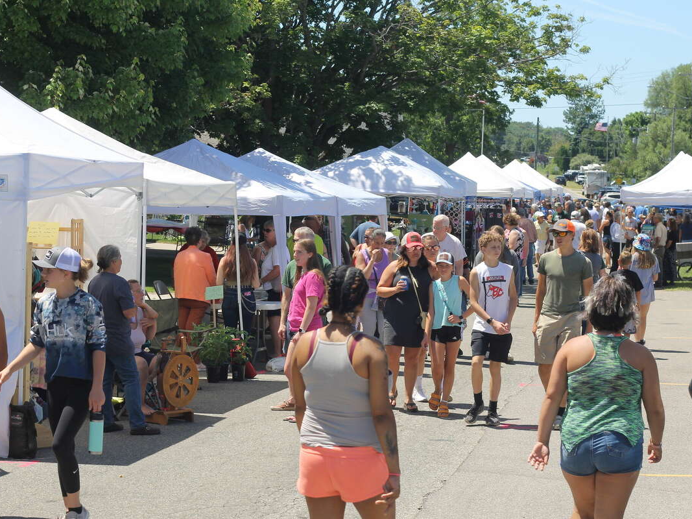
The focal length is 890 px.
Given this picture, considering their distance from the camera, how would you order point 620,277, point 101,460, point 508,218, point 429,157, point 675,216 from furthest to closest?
point 675,216 → point 429,157 → point 508,218 → point 101,460 → point 620,277

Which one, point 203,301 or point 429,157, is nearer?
point 203,301

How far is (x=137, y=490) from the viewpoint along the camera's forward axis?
657 cm

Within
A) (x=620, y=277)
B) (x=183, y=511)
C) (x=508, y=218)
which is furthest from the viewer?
(x=508, y=218)

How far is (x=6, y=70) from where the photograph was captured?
623 inches

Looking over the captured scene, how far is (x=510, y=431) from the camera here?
8580 mm

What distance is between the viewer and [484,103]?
28.2 metres

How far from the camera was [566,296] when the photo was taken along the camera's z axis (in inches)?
332

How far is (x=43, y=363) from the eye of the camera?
8308mm

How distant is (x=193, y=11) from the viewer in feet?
58.1

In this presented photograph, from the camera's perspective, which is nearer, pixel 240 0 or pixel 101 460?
pixel 101 460

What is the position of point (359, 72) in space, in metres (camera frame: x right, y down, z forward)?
(0.42, -5.73, 27.30)

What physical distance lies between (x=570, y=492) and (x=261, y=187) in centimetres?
822

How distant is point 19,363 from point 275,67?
2147cm

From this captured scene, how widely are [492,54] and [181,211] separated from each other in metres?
15.0

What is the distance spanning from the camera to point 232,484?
22.0ft

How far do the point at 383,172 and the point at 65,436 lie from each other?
48.7 feet

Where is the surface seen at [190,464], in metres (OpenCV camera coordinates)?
(-1.28, 1.69, 7.33)

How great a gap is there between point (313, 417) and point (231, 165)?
10567 millimetres

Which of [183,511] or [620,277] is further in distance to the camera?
[183,511]

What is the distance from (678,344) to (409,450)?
867 centimetres

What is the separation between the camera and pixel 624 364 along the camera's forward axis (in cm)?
427

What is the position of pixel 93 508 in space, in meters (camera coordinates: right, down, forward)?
(-1.73, 1.70, 6.10)
